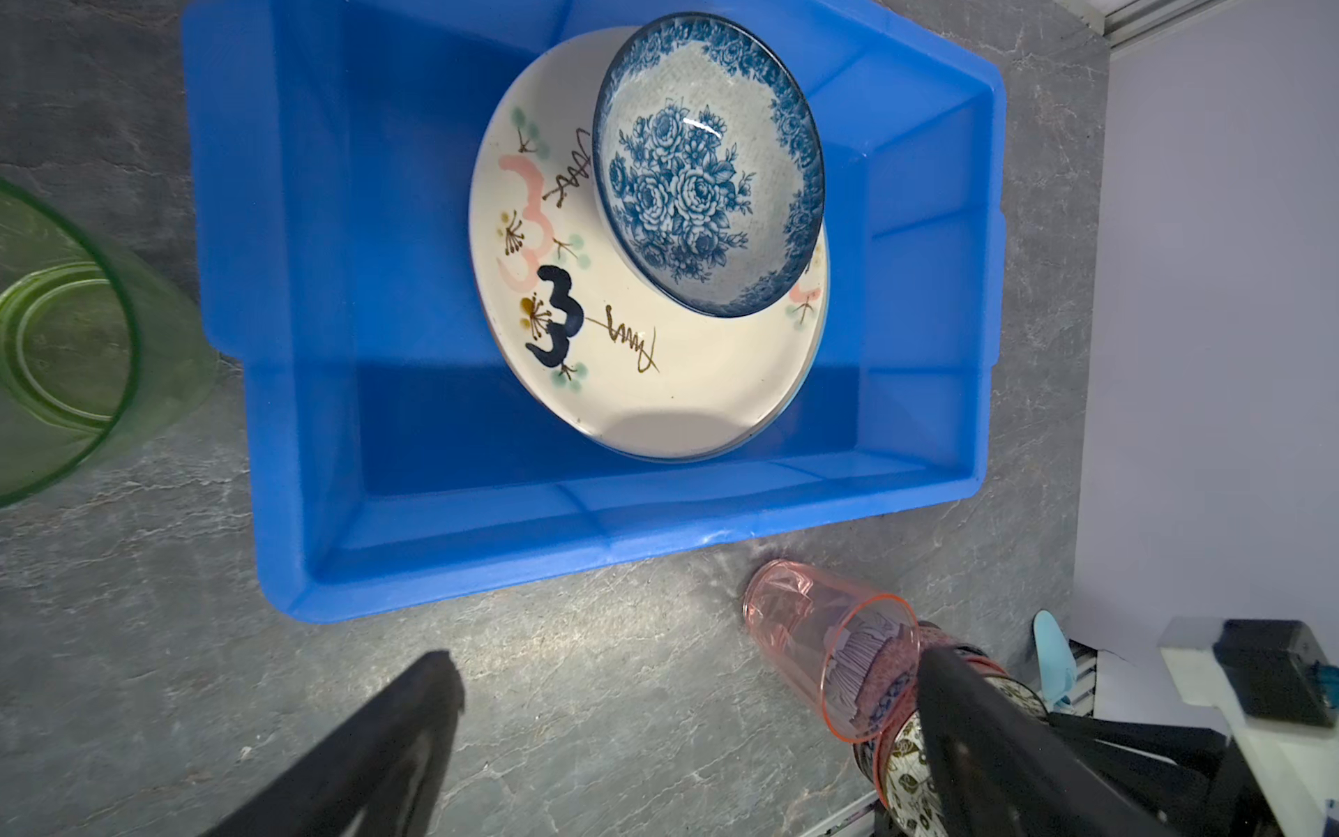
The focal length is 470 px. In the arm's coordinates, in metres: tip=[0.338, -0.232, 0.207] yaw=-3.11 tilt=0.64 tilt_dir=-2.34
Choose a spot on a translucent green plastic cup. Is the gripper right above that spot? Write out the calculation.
Translucent green plastic cup: pixel (146, 373)
Where the gripper would land: (552, 545)
Offset right in the image ≈ -0.110 m
Offset up in the image ≈ 0.060 m
Image right, in the arm's axes = (cos(yaw), sin(yaw)) = (cos(-3.11), sin(-3.11)) = (-1.000, -0.032)
Image up, in the arm's axes = (-sin(yaw), cos(yaw)) = (0.032, -1.000)
Move = offset right × image right + offset up × image up = -0.110 × (-1.000, -0.032) + 0.060 × (0.032, -1.000) = (0.112, -0.056) m
Goal = tip + move = (0.338, -0.232) + (0.112, -0.056) = (0.450, -0.288) m
Length of the move = √(0.112² + (-0.056)²) = 0.125 m
Lined up (within 0.02 m)? 0.125 ≥ 0.02, so no
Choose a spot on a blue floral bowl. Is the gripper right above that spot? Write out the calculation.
Blue floral bowl: pixel (704, 137)
Where the gripper would land: (552, 545)
Offset right in the image ≈ 0.088 m
Offset up in the image ≈ 0.176 m
Image right, in the arm's axes = (cos(yaw), sin(yaw)) = (cos(-3.11), sin(-3.11)) = (-1.000, -0.032)
Image up, in the arm's axes = (-sin(yaw), cos(yaw)) = (0.032, -1.000)
Move = offset right × image right + offset up × image up = 0.088 × (-1.000, -0.032) + 0.176 × (0.032, -1.000) = (-0.082, -0.179) m
Goal = tip + move = (0.338, -0.232) + (-0.082, -0.179) = (0.256, -0.411) m
Length of the move = √((-0.082)² + (-0.179)²) = 0.197 m
Lined up (within 0.02 m)? 0.197 ≥ 0.02, so no
